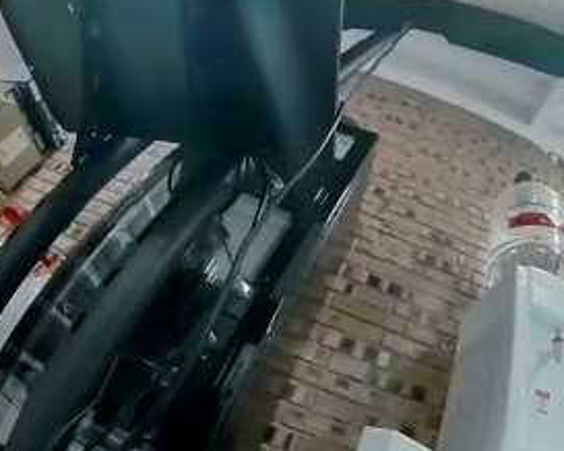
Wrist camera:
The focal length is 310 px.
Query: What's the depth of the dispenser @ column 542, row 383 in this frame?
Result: 14.3 in
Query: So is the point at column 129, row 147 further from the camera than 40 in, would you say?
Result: no
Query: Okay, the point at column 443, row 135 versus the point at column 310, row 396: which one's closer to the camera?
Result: the point at column 310, row 396
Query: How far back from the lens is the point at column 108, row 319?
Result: 10.2 in
